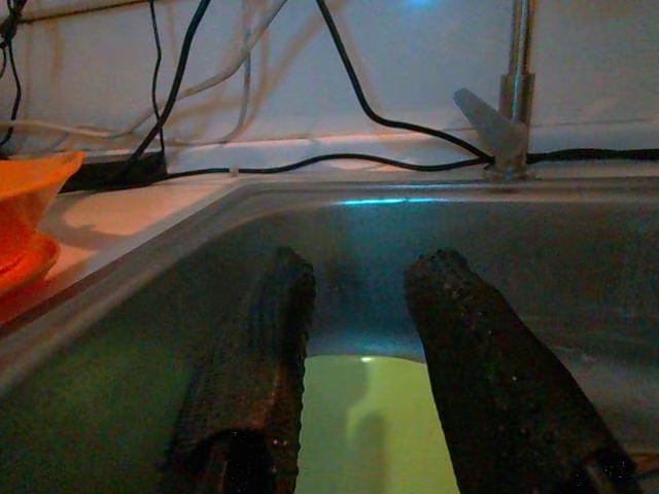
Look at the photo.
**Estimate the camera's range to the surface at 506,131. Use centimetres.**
32.5

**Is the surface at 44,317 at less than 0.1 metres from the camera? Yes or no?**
no

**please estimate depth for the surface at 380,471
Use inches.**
9.3

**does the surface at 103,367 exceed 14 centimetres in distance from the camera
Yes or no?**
yes

